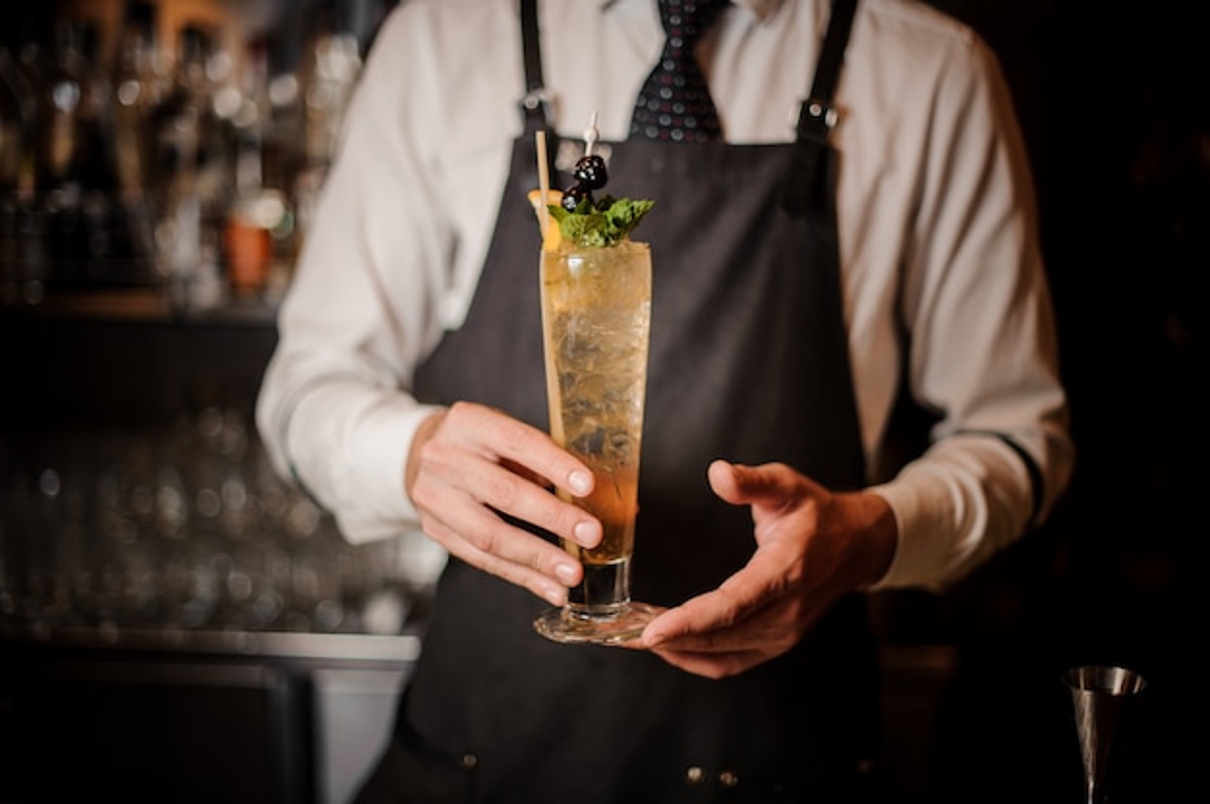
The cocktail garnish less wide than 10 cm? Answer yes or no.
Yes.
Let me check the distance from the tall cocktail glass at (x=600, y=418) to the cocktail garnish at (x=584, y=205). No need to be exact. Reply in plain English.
roughly 13 cm
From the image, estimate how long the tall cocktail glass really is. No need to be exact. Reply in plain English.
It's about 23 cm long.
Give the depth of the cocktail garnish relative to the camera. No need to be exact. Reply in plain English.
The depth is 106 cm.
